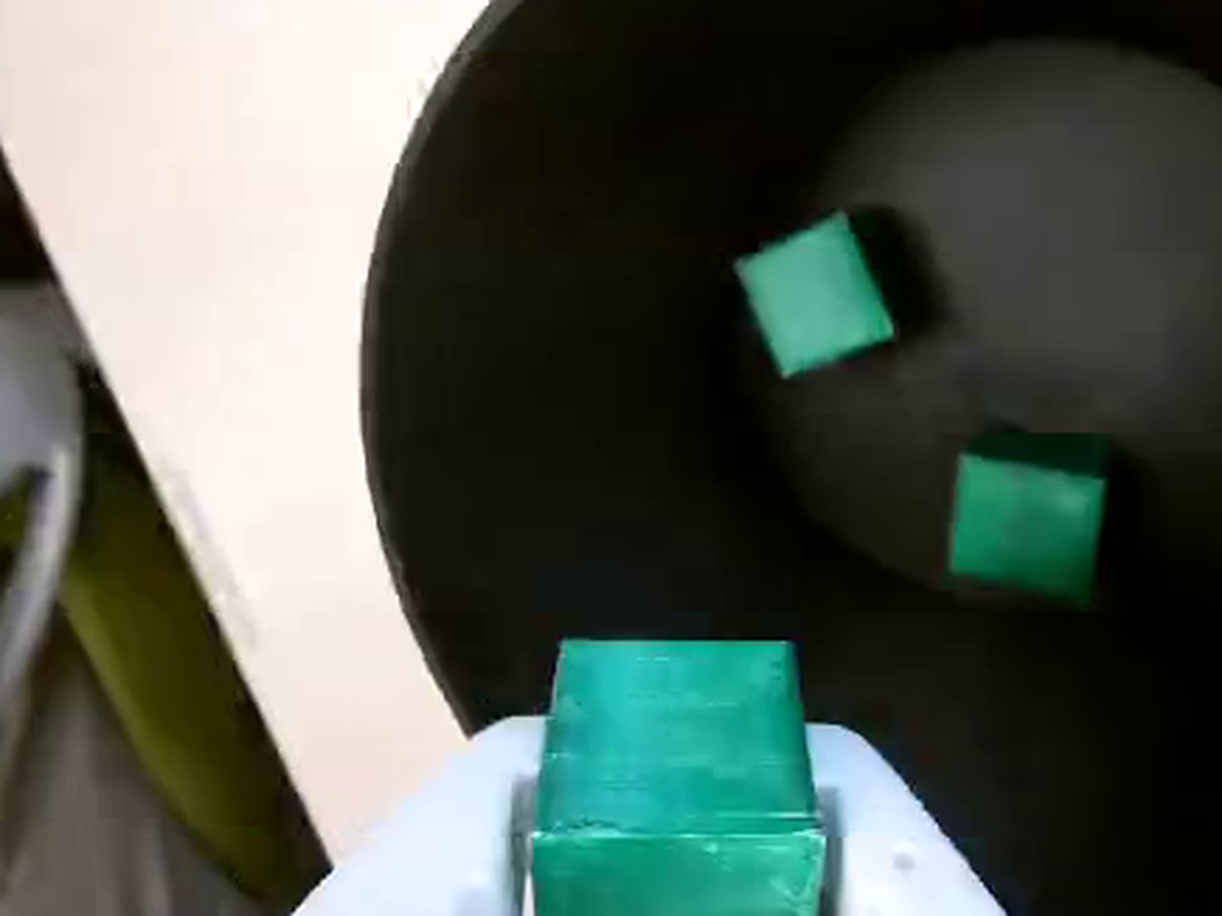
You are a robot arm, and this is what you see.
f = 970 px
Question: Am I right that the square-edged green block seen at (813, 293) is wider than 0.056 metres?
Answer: nope

